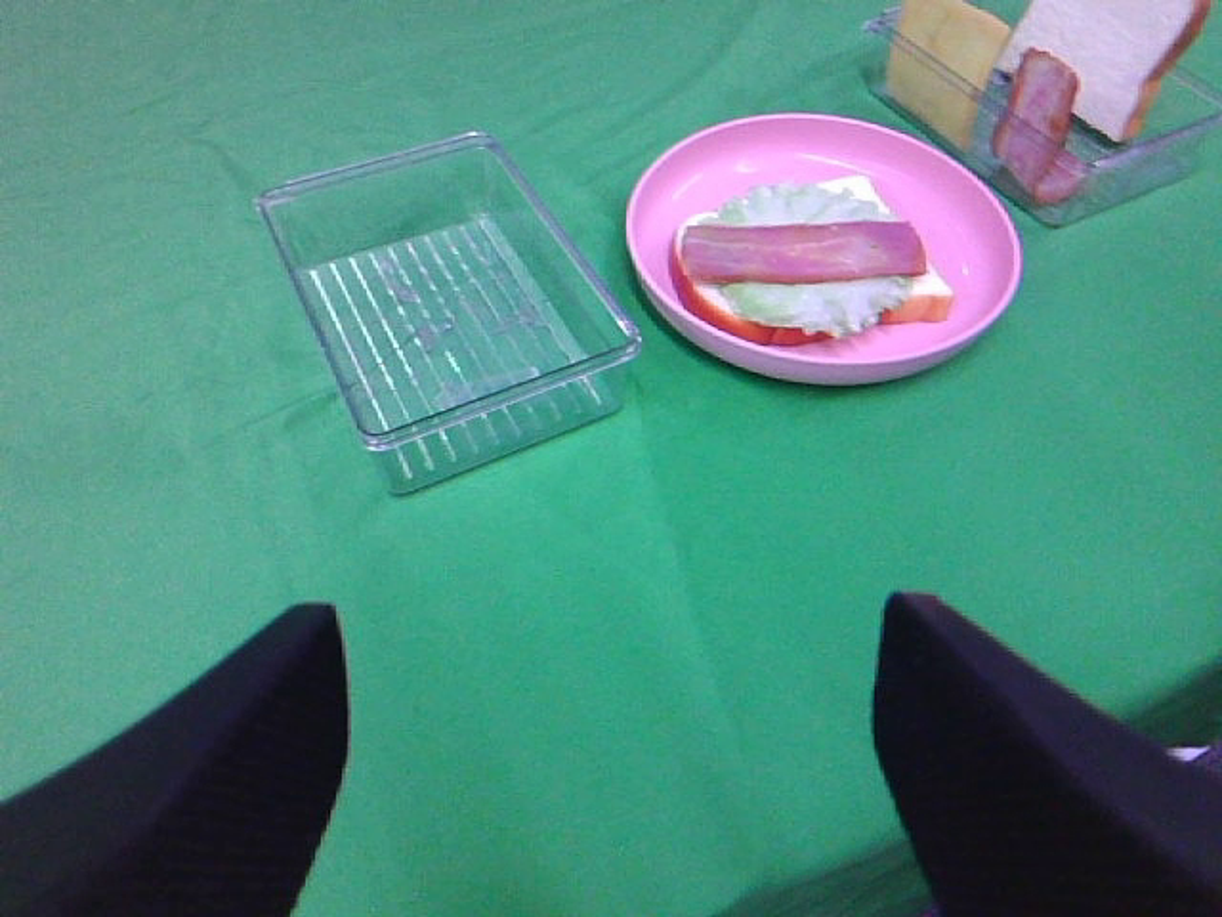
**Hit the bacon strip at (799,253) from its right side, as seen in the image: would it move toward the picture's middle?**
Yes.

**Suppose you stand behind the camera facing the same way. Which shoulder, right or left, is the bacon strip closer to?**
Right.

